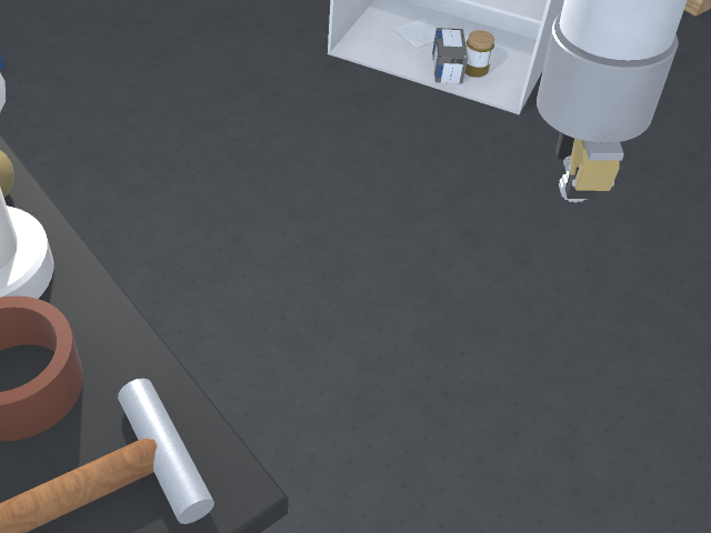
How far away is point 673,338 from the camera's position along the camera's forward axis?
1.62 metres

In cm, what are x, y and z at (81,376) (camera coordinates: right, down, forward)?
(-21.0, 8.5, 63.4)

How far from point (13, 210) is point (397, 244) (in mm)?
1094

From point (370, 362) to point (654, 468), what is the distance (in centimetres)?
51.1

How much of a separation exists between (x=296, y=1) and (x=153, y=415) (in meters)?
1.91

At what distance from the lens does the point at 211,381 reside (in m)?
1.48

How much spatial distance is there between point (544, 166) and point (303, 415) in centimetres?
85.7

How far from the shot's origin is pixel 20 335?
64.8 cm

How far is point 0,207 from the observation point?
635 millimetres

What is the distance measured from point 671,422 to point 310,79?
115.2 centimetres

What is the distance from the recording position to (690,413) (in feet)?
4.96

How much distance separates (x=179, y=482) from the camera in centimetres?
56.2

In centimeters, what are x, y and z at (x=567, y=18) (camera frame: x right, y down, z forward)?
(12.4, -14.6, 49.9)

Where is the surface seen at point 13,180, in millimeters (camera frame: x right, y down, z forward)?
(-311, -79, 749)

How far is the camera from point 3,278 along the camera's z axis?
2.150 feet

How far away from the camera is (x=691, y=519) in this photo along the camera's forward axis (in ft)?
4.52

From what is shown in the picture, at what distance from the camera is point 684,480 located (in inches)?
56.09
